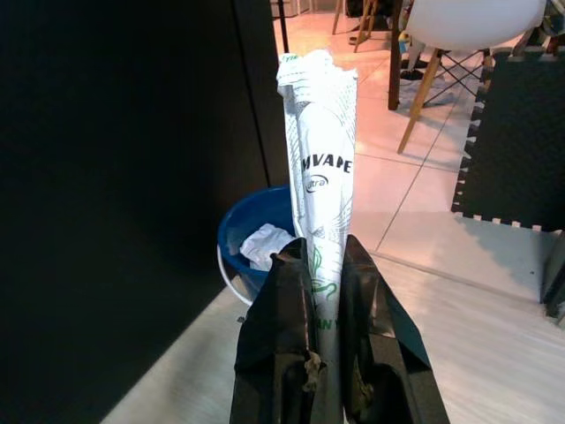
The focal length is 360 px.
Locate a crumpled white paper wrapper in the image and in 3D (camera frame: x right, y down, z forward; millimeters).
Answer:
[318, 177], at (9, -7, 89)

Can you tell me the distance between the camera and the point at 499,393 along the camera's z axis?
0.719m

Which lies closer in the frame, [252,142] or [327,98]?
[327,98]

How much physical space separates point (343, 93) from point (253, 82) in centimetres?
87.2

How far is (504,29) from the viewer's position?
3.458 feet

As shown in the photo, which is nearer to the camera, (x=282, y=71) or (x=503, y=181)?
(x=282, y=71)

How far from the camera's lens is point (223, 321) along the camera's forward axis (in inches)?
37.23

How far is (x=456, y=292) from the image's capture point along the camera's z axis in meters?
0.911

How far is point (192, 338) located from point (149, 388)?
0.144 meters

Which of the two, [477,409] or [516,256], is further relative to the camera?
[516,256]

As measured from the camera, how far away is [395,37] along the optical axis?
1510 millimetres

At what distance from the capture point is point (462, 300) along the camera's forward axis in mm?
891

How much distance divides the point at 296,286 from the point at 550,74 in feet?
2.818

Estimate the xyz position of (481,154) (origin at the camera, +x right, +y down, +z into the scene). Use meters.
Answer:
(0.495, -0.132, 0.895)

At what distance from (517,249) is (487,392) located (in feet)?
1.421

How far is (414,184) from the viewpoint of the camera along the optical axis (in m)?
1.268

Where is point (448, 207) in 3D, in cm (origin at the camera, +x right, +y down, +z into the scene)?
(53.0, 0.0, 115.7)

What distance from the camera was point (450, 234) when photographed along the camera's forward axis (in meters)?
1.065
